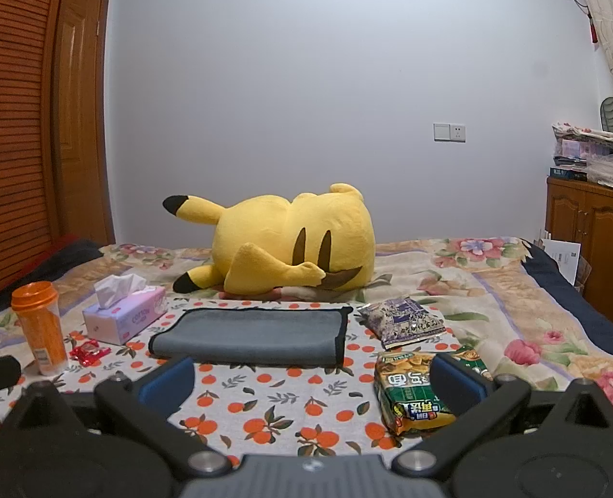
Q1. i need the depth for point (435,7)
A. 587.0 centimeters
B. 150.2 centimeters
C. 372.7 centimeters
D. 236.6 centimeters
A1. B. 150.2 centimeters

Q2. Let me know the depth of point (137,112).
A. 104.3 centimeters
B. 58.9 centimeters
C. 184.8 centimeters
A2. C. 184.8 centimeters

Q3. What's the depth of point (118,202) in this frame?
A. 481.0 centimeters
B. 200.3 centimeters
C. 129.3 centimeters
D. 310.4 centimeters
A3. B. 200.3 centimeters

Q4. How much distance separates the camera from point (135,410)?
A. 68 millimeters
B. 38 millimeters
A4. A. 68 millimeters

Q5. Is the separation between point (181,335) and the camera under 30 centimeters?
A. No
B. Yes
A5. A. No

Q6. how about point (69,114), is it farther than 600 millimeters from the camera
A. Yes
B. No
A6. A. Yes

